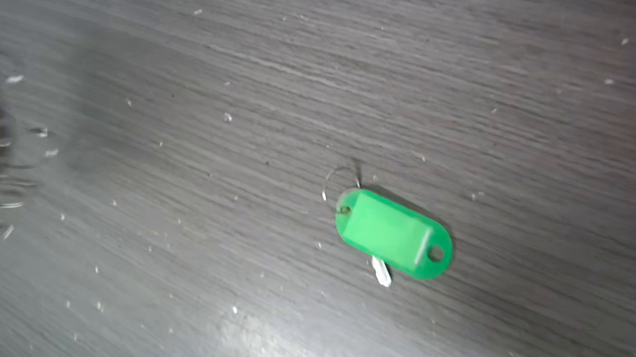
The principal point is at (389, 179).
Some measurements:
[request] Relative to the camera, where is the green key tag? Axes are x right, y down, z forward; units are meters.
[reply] 0.009, 0.017, 0.149
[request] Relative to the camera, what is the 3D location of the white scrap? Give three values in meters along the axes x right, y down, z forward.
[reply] 0.004, 0.031, 0.153
